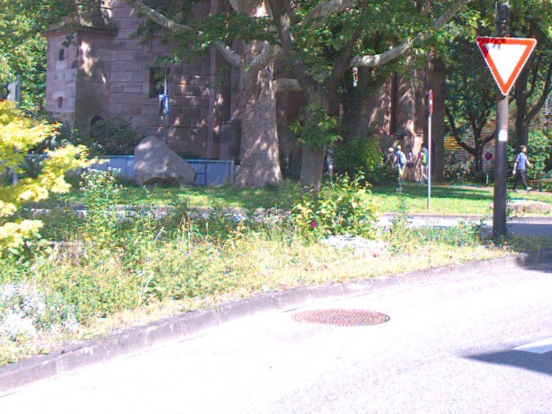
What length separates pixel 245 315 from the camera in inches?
363

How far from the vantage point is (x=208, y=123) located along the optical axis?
51.4 meters

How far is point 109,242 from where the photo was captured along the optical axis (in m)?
11.3

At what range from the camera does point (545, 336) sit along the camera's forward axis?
867 cm

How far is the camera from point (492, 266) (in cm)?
1262

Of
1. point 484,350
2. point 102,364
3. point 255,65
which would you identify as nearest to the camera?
point 102,364

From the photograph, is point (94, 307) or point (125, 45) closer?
point (94, 307)

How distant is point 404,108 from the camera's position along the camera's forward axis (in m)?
57.0

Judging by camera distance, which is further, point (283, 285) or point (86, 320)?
point (283, 285)

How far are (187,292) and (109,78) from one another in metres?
42.7

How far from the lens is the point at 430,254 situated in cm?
1300

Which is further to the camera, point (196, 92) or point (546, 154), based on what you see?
point (546, 154)

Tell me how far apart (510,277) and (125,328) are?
5.31 metres

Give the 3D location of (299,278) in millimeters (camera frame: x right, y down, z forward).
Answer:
(227, 644, 10456)

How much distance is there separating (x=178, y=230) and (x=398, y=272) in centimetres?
239

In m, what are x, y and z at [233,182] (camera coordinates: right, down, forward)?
(-1.21, -0.67, 31.09)

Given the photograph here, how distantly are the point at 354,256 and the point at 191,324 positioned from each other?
3.99 m

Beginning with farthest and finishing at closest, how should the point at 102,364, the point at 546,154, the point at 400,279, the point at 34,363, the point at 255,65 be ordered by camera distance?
the point at 546,154, the point at 255,65, the point at 400,279, the point at 102,364, the point at 34,363

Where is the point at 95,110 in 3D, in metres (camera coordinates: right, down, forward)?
(-8.29, -4.24, 50.70)

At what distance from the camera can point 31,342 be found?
7.46 metres

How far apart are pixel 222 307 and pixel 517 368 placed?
2558mm

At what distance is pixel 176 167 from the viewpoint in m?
33.2

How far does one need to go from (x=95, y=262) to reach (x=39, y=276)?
0.94 metres
